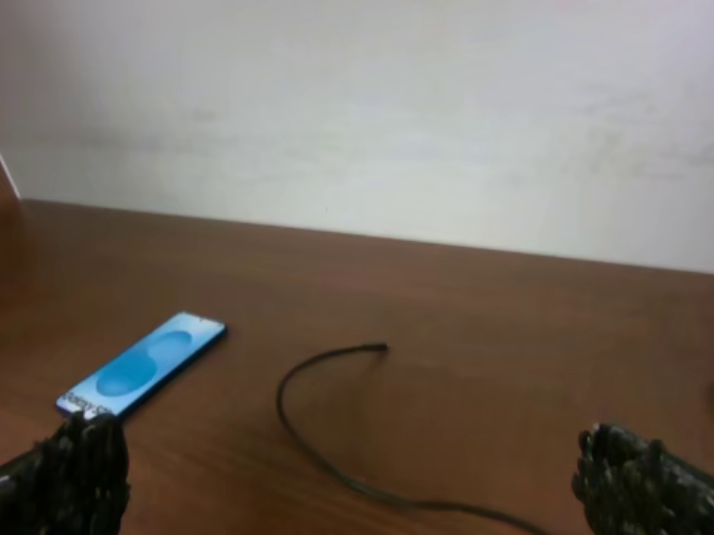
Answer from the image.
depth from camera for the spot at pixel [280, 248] 69.2 centimeters.
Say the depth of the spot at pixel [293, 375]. 45.3 centimeters.
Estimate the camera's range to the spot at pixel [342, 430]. 38.9 centimeters.
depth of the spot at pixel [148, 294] 60.7 centimeters.
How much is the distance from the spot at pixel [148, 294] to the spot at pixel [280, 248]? 18.5 centimeters.
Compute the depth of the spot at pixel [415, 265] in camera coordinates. 62.3 centimeters.
